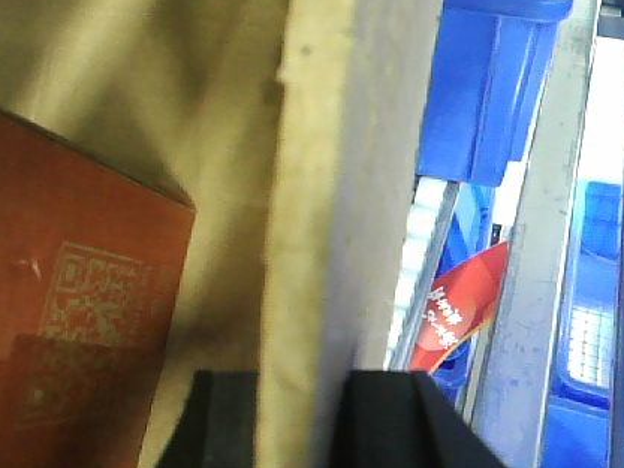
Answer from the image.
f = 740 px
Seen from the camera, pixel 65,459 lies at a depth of 203 millimetres.
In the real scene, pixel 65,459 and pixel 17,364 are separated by 45 millimetres, point to point.
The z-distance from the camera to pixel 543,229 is 525 millimetres.
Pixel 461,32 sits 459 millimetres from the camera.
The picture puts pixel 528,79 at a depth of 509 millimetres.
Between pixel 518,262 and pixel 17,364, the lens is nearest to pixel 17,364.
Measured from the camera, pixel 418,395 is 103 millimetres away.
